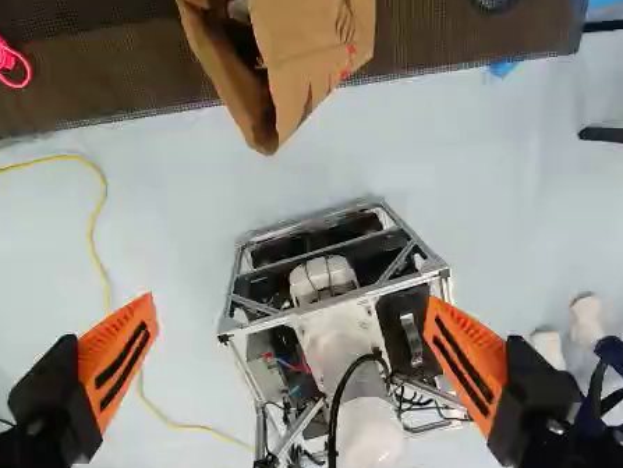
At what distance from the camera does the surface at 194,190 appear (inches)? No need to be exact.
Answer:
46 inches
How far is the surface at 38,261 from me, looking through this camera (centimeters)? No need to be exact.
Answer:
119 centimeters
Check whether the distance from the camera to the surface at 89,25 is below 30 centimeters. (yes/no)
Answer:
No
